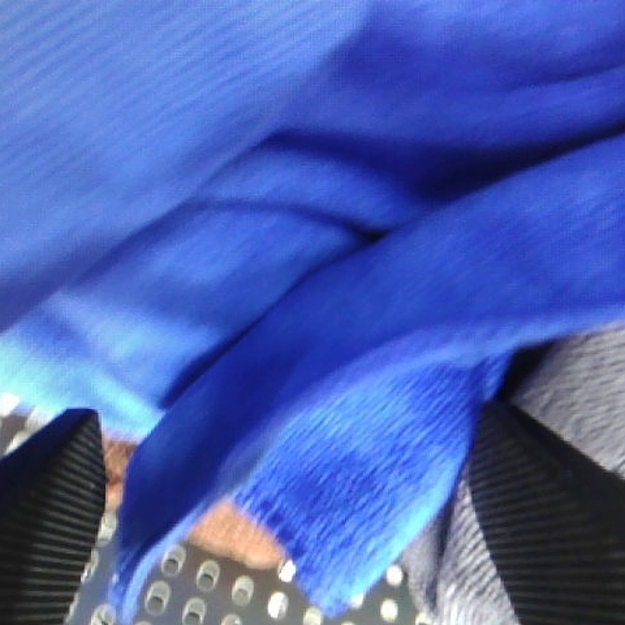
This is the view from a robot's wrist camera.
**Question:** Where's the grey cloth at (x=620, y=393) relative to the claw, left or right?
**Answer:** Right.

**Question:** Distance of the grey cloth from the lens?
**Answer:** 12.0cm.

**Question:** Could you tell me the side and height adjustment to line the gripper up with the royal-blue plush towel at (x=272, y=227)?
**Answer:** 0.2cm left / 4.3cm up.

